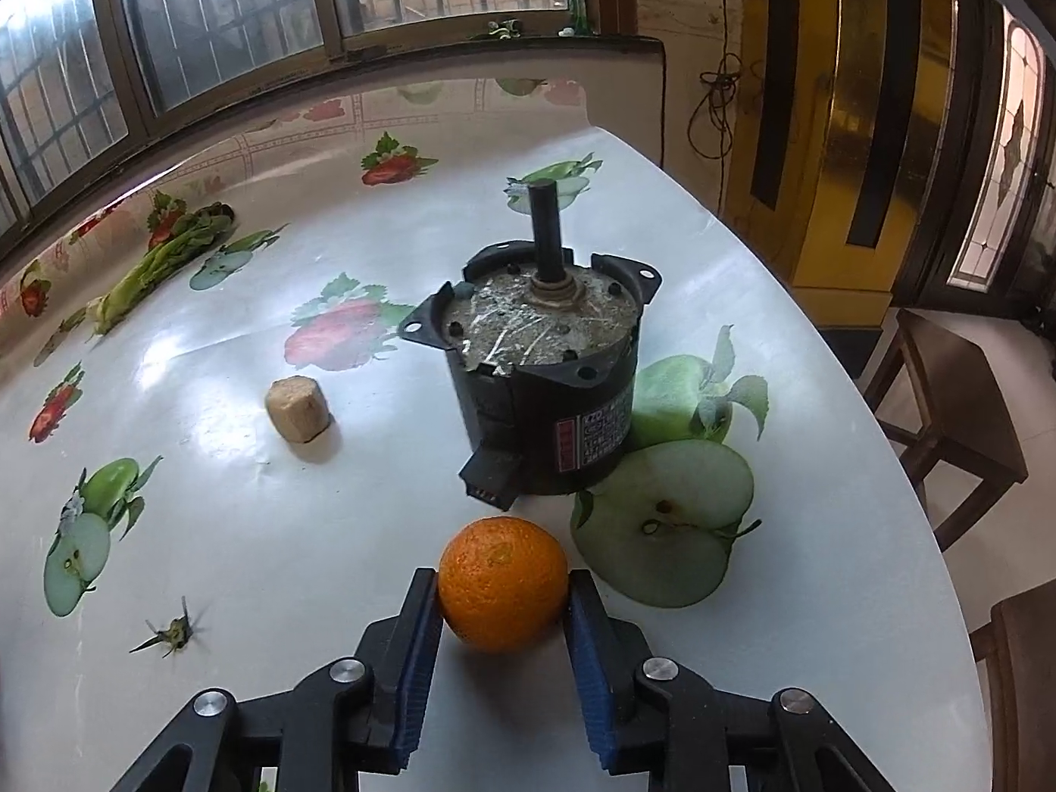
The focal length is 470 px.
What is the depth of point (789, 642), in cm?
10.1
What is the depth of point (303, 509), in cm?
16.1
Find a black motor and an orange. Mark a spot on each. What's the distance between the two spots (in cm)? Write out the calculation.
Black motor: at (535, 332), depth ≈ 12.0 cm
Orange: at (501, 575), depth ≈ 10.3 cm
Difference across the image ≈ 6.0 cm
Depth difference = 12.0 - 10.3 = 1.7 cm
Straight-line distance = √(difference across the image² + depth difference²) = √(6.0² + 1.7²) = 6.2 cm
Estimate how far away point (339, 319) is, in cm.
23.1
